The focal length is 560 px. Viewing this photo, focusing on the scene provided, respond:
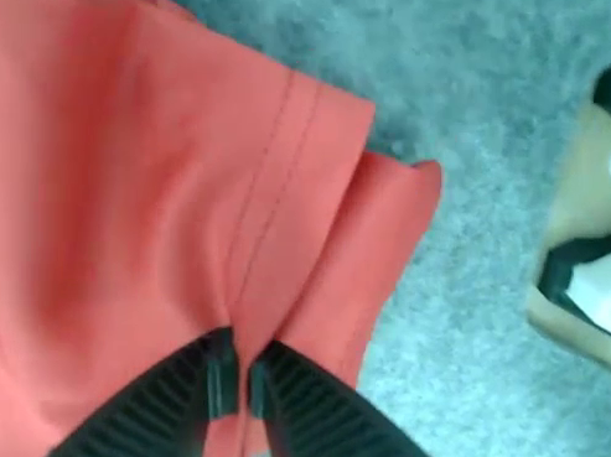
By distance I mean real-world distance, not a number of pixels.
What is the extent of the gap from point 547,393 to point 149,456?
0.452 feet

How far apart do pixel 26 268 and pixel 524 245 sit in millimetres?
127

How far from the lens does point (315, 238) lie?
0.421 feet

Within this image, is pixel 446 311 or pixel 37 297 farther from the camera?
pixel 446 311

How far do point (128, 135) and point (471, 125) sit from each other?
81 mm

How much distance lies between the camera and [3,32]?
107 millimetres

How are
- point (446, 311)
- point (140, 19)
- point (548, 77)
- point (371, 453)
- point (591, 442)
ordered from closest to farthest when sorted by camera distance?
point (371, 453), point (140, 19), point (548, 77), point (446, 311), point (591, 442)

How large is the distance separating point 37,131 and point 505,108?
0.106m

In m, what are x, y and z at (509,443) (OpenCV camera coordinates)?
(0.069, 0.073, 0.192)

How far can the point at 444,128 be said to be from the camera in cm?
13.8

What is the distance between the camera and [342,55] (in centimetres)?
12.8

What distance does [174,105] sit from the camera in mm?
121

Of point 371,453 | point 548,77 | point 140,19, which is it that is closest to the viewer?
point 371,453

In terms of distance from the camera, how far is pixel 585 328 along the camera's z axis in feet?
0.565

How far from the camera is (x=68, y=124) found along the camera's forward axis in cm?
11.7

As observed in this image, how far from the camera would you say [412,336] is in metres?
0.166

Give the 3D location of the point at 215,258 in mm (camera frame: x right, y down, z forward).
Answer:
(-22, 7, 133)

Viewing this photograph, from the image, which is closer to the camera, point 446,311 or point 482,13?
point 482,13

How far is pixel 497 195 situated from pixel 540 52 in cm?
3.5

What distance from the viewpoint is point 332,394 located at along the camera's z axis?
0.106 m

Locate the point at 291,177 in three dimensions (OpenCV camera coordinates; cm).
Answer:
(-0.3, -1.1, 12.5)

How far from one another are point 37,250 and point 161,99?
45mm

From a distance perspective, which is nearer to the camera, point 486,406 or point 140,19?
point 140,19
